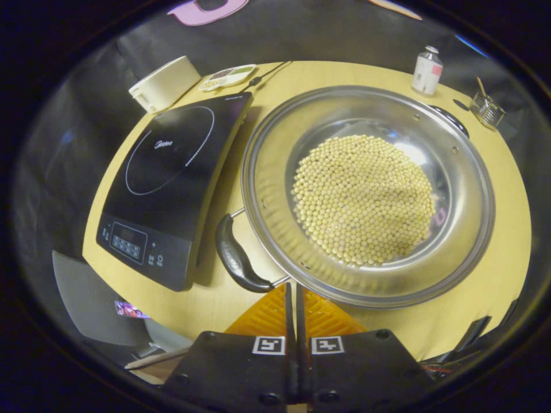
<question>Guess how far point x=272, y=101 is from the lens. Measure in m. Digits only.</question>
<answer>0.321</answer>
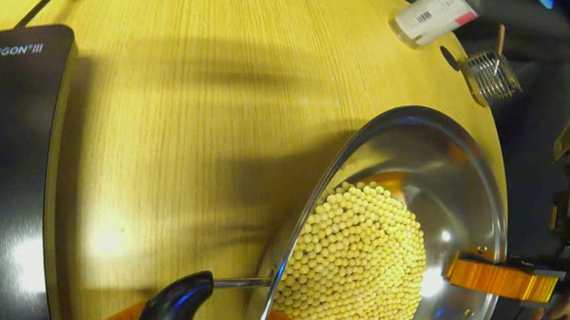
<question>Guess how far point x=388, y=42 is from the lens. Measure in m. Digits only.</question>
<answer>0.311</answer>
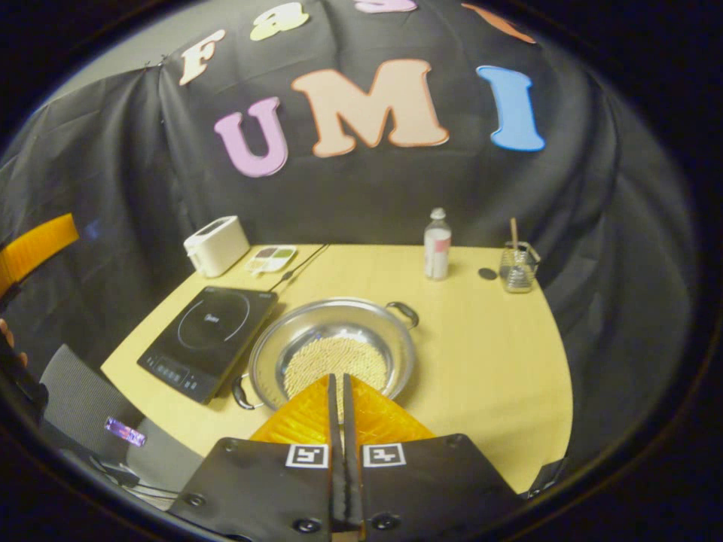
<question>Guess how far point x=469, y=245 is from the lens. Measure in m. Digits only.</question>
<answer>0.700</answer>
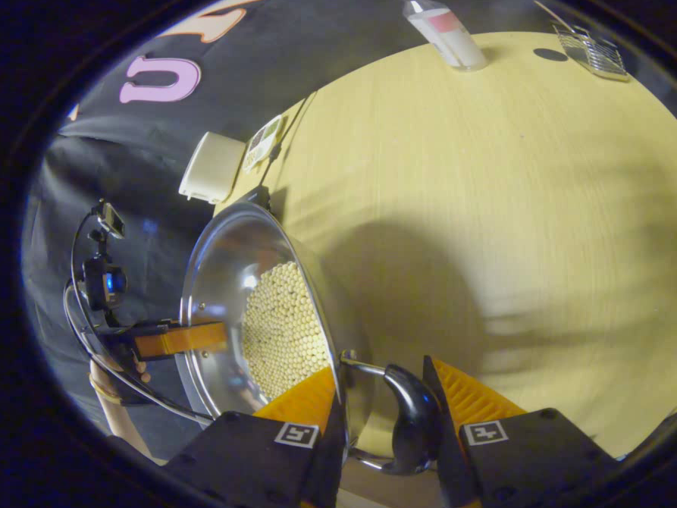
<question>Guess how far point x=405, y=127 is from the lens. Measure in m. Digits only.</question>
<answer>0.275</answer>
